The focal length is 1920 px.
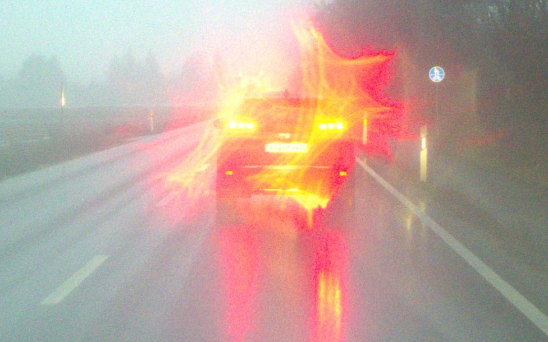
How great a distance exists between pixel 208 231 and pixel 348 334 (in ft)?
6.86

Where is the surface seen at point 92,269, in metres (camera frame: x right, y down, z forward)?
(-1.53, 0.83, 16.28)

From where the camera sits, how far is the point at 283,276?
23057mm

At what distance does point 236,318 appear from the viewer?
2311cm

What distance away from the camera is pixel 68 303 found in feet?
45.9

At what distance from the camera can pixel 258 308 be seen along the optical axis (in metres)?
23.0

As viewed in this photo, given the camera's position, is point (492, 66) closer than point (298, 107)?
No

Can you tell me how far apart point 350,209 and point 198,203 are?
182 cm

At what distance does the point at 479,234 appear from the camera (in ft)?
72.5

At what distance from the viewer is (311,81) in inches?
909

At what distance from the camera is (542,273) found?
693 inches

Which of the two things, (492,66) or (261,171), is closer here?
(261,171)

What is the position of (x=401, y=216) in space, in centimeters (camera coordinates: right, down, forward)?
(154, 55, 2322)

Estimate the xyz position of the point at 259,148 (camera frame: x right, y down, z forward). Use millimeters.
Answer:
(-172, -263, 23080)

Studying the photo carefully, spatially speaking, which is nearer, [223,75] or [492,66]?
[223,75]

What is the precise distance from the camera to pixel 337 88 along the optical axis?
23079 millimetres

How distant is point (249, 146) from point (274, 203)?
2.46 ft

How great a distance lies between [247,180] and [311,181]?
0.77 metres

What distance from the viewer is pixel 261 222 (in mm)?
23095

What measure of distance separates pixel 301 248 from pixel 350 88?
2.03 metres

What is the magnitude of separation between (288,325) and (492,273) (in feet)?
20.4
